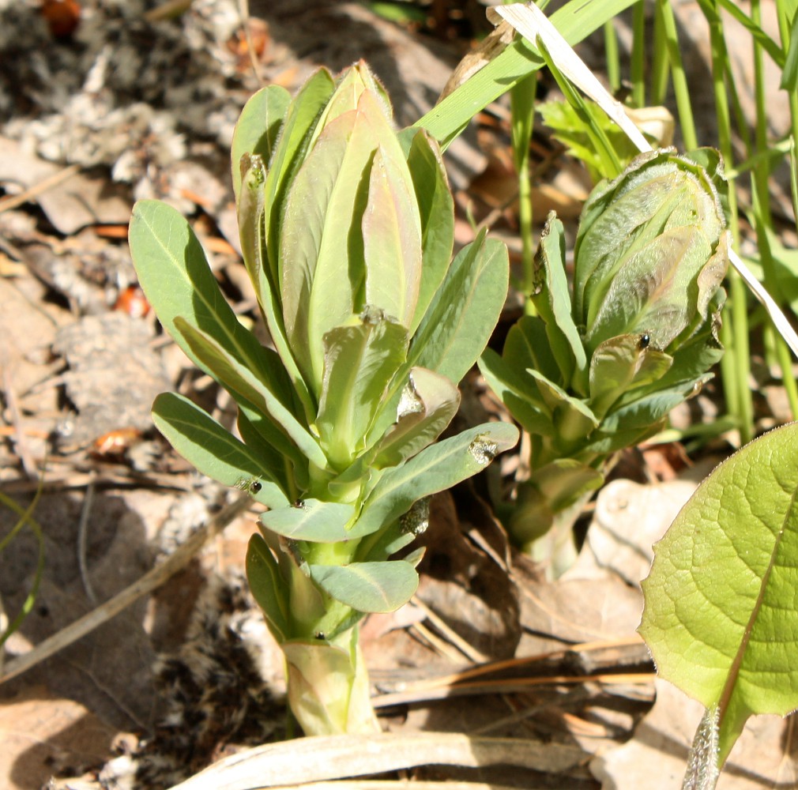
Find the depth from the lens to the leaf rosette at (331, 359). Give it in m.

0.183 meters.

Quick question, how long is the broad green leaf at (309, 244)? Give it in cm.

3.8 centimeters.

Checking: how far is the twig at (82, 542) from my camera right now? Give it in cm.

28.1 centimeters.

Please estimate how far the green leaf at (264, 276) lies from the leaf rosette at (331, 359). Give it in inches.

0.7 inches.

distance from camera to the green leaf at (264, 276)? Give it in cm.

18.8 centimeters.

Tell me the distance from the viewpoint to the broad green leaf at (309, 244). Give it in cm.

18.3 centimeters.

